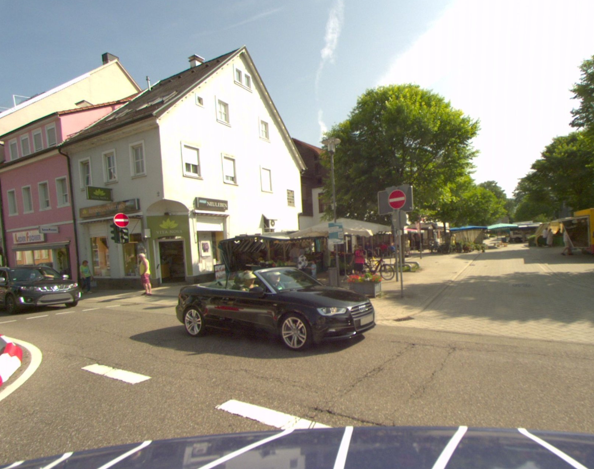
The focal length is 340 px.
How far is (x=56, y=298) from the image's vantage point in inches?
503

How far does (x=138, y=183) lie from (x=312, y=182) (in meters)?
15.0

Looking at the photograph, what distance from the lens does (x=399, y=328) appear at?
7.48 metres

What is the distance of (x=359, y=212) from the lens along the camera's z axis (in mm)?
17931

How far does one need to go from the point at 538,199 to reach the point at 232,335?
30.7 meters

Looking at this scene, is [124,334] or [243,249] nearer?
[124,334]

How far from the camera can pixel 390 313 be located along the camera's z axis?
892 cm

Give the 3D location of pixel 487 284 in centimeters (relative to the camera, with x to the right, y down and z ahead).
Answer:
(771, 200, 1233)

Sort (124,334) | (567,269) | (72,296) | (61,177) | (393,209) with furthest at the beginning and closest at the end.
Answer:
(61,177) → (567,269) → (72,296) → (393,209) → (124,334)

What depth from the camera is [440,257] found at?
2661 cm

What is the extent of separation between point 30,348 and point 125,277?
10514mm

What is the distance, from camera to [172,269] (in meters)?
21.0

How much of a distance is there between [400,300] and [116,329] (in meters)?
8.06

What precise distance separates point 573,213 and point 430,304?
78.0 feet

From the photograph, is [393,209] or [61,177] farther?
[61,177]

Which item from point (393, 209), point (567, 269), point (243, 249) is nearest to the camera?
point (393, 209)

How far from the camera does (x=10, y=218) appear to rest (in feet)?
83.0

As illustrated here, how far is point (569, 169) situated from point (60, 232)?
113 ft

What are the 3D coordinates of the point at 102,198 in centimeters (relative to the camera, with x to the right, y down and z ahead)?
(-900, -166, 1809)

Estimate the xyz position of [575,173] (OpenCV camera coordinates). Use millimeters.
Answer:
(22573, -5036, 24242)

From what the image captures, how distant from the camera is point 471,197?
27.8 m

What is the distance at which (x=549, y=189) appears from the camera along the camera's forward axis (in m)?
24.7

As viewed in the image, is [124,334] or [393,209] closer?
[124,334]
